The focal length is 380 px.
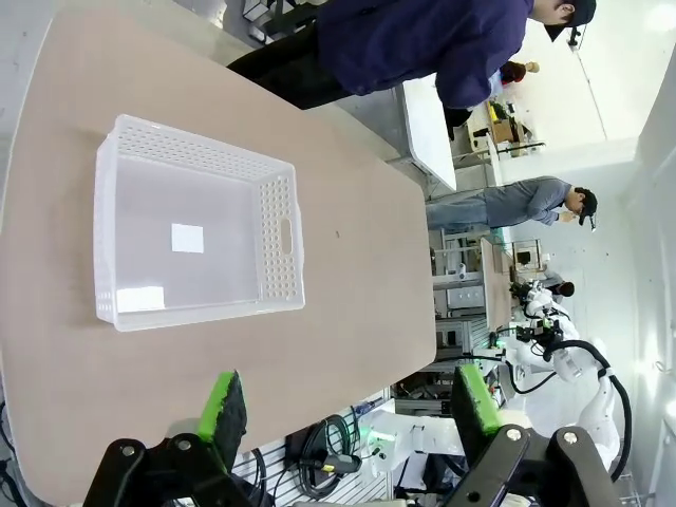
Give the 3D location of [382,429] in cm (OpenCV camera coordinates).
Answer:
(13.3, 49.8, 104.3)

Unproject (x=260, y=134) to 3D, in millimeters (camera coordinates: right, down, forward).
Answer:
(-127, -205, 600)

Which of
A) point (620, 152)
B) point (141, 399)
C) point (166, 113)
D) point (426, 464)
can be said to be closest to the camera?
point (141, 399)

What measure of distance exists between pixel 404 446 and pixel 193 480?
1064mm

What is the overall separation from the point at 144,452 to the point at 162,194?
16.03 inches

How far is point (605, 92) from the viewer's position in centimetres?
300.4

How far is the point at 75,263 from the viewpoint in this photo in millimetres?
337

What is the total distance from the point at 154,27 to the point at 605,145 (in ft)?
12.928

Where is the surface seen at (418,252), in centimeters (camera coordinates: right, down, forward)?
(24.3, -1.8, 112.6)

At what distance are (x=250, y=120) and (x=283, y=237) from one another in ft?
0.651

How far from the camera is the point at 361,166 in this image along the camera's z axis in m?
0.884

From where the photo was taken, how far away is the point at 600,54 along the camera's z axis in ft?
9.664

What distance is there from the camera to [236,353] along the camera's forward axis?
0.512 m

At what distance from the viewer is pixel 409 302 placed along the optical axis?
3.367 feet

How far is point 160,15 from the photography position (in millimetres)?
1305

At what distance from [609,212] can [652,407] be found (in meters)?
1.957

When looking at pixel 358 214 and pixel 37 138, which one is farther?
pixel 358 214

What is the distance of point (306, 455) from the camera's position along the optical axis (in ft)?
2.579

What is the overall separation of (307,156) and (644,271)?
12.044 ft

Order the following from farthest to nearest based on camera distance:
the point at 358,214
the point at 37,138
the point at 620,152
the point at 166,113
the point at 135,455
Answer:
the point at 620,152, the point at 358,214, the point at 166,113, the point at 37,138, the point at 135,455

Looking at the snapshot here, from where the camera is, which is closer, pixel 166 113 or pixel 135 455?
pixel 135 455

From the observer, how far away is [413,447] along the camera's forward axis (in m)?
1.002

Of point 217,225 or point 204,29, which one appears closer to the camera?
point 217,225
